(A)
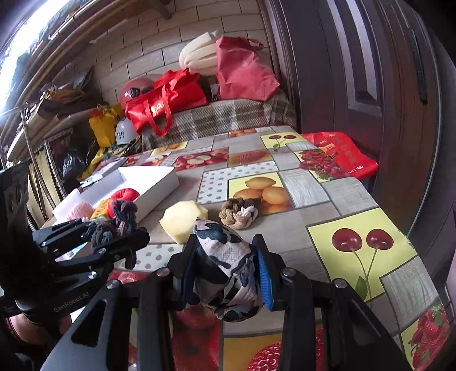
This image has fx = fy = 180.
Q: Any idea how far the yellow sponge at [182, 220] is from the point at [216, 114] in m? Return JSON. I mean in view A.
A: {"result_m": 0.627}
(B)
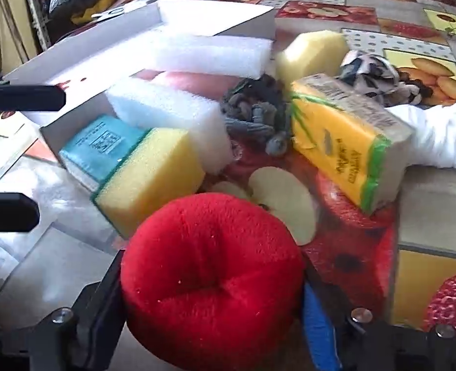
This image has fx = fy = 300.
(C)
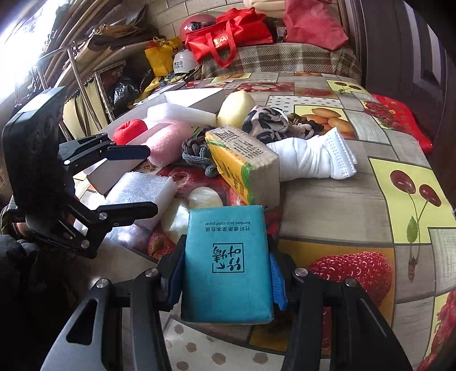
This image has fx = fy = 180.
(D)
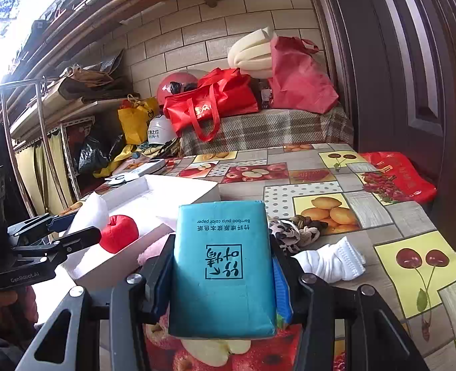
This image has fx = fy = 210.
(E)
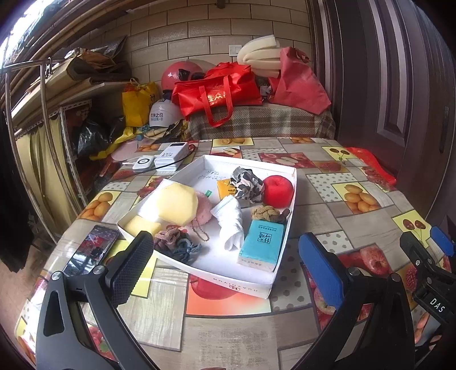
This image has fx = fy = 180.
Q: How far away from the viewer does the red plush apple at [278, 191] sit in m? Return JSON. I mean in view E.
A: {"result_m": 0.306}
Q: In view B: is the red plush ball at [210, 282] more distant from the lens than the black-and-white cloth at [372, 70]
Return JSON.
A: {"result": false}
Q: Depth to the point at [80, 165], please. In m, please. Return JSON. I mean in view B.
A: {"result_m": 0.184}
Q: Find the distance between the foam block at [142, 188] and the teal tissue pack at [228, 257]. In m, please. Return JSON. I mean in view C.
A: {"result_m": 0.118}
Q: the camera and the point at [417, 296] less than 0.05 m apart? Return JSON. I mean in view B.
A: {"result": false}
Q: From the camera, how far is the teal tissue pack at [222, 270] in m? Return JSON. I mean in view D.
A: {"result_m": 0.090}
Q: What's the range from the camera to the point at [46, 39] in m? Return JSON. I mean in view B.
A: {"result_m": 1.001}
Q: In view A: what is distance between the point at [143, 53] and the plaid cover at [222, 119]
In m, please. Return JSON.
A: {"result_m": 0.824}
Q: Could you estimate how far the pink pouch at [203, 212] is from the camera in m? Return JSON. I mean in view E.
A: {"result_m": 0.275}
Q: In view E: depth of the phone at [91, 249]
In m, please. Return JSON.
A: {"result_m": 0.230}
